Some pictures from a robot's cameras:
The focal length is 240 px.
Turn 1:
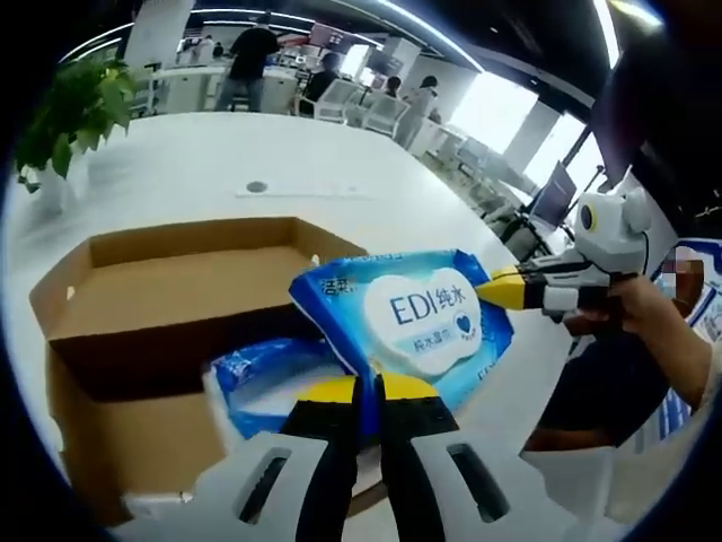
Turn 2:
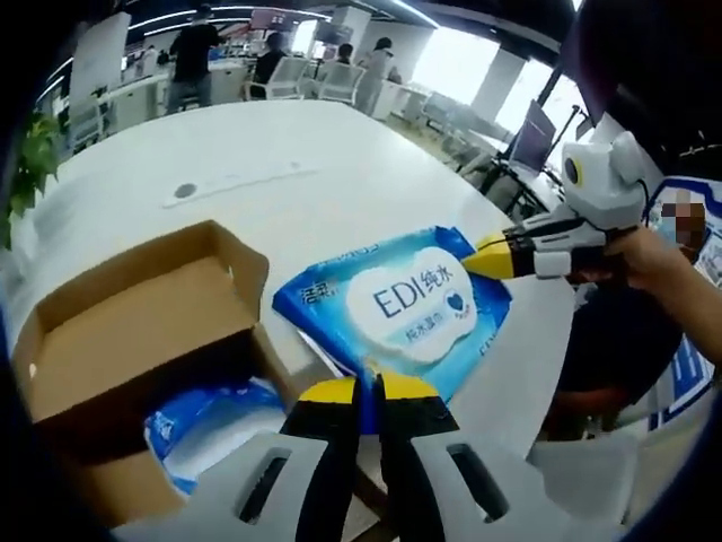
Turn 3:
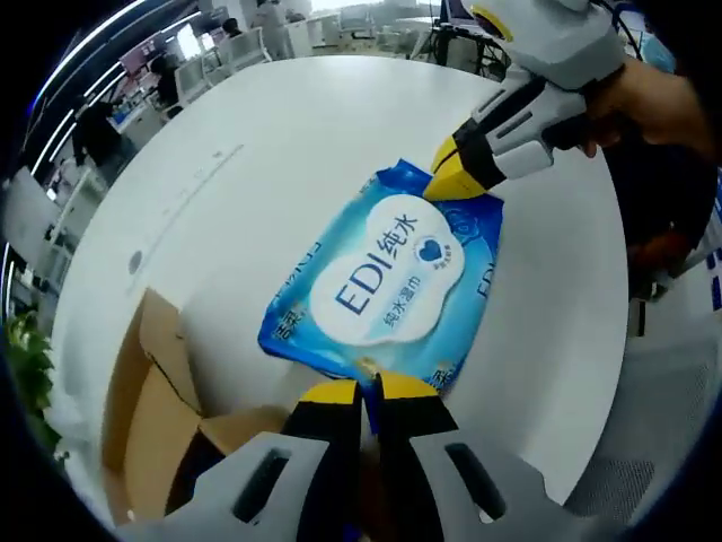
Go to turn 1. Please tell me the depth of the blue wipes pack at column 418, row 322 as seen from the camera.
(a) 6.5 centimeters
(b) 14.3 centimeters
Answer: b
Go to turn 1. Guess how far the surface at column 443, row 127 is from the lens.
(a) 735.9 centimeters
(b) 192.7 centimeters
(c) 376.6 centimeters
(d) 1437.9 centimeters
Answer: c
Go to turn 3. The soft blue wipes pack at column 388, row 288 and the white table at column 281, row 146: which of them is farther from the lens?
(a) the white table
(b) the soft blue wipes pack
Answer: a
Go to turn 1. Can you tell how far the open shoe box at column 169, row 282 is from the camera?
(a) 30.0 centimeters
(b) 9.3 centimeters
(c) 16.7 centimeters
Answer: c
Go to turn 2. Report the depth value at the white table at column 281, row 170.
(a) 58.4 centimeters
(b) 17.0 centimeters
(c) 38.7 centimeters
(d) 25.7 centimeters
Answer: c
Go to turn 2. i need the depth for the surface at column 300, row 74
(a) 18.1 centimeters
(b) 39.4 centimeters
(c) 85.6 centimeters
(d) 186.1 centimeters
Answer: d
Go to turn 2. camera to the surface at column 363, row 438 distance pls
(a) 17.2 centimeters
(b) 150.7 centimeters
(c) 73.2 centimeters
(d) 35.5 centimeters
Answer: a
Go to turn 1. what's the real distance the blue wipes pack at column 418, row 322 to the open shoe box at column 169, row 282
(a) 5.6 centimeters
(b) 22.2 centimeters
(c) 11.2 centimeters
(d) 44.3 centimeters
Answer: b
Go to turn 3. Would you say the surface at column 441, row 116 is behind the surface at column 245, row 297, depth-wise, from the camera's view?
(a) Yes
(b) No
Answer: a
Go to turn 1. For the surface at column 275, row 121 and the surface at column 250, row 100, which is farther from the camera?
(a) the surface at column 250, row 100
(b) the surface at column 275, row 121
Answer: a
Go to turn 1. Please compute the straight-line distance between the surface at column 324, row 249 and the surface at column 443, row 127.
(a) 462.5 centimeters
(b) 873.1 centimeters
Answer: a
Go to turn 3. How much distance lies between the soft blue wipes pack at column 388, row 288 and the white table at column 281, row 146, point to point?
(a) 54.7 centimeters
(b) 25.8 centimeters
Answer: b
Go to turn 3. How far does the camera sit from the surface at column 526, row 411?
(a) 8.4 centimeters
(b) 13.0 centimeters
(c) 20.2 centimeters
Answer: b
